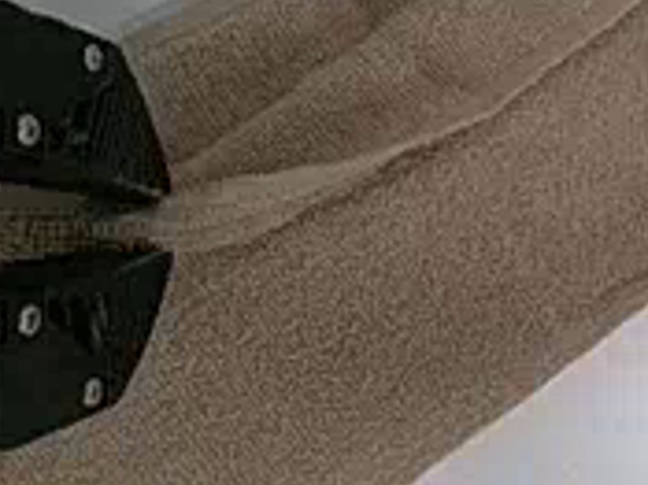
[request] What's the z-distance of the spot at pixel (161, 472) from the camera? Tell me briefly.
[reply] 24 centimetres or so.
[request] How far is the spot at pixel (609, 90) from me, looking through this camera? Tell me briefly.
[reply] About 27 centimetres.
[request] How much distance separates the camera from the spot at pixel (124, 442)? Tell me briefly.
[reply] The camera is 23 centimetres from the spot at pixel (124, 442).
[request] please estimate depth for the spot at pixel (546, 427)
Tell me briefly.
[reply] 28 centimetres from the camera.
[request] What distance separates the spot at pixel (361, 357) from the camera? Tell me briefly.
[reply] Maybe 25 centimetres.
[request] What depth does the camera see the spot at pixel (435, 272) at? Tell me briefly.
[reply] 25 centimetres from the camera.
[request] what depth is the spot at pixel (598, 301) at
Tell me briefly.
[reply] Its depth is about 27 centimetres.
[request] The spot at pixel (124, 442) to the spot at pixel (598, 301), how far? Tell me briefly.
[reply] approx 16 centimetres
